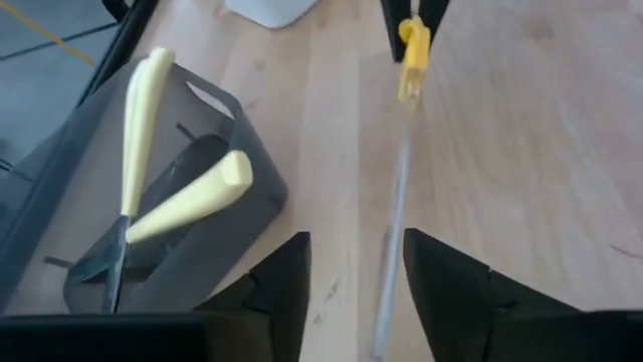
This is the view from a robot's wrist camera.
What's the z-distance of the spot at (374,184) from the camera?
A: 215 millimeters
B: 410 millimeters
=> A
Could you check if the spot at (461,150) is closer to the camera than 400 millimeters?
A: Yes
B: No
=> A
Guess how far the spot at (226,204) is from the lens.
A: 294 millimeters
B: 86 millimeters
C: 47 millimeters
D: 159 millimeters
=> D
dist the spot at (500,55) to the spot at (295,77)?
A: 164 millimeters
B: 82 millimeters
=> A
